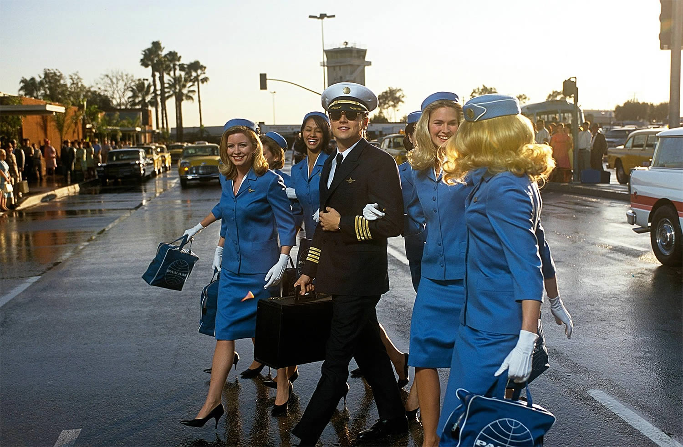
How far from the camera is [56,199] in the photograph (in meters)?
25.0

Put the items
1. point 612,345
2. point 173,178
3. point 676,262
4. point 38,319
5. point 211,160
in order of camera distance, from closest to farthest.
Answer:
point 612,345, point 38,319, point 676,262, point 211,160, point 173,178

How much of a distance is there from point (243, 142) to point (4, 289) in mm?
5797

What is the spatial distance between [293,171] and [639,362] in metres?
2.97

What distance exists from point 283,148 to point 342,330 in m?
2.98

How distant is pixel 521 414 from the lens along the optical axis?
2609mm

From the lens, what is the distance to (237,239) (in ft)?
15.9

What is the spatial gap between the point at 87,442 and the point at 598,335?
4197 mm

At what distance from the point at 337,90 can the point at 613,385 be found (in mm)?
2739

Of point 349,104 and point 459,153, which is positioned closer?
point 459,153

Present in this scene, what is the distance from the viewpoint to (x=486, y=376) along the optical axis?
2.92 metres

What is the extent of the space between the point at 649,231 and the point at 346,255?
7648mm

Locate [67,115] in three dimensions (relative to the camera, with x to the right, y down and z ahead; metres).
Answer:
(-17.25, -6.82, 49.19)

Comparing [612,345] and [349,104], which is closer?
[349,104]

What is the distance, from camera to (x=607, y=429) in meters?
4.36

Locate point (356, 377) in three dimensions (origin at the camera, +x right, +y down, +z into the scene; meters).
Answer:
(0.11, 1.08, 5.50)

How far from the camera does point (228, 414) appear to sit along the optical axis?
475cm

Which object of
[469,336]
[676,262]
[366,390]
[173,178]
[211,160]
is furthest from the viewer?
[173,178]

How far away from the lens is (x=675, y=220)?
969cm

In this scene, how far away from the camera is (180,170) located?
30.7 meters

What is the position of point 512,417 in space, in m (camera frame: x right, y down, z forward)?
(0.57, 0.65, 2.62)

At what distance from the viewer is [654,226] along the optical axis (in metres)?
10.2

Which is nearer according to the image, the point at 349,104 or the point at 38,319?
the point at 349,104
